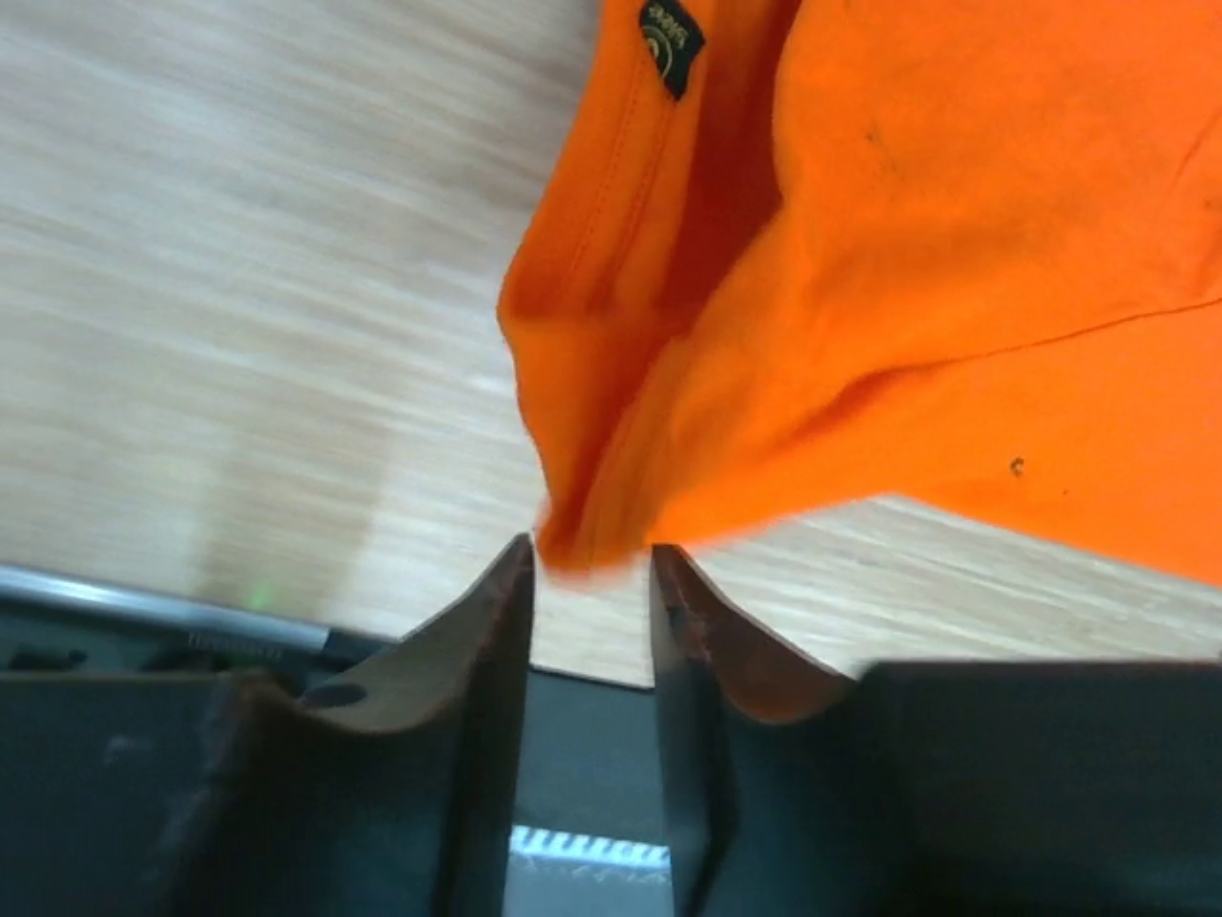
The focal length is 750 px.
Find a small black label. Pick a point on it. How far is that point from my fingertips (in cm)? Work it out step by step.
Where the fingertips would meet: at (595, 554), depth ≈ 14.9 cm
Small black label: at (673, 33), depth ≈ 17.7 cm
Forward = object depth - fingertip depth = 17.7 - 14.9 = 2.8 cm
Right of the fingertips ≈ 1.8 cm
Down from the fingertips ≈ -12.0 cm
Distance = √(forward² + right² + down²) = √(2.8² + 1.8² + (-12.0)²) = 12.5 cm
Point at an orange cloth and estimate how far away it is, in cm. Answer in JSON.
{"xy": [905, 256], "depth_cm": 21.4}
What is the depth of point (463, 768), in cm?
6.6
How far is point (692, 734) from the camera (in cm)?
8.0
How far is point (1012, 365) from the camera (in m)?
0.24
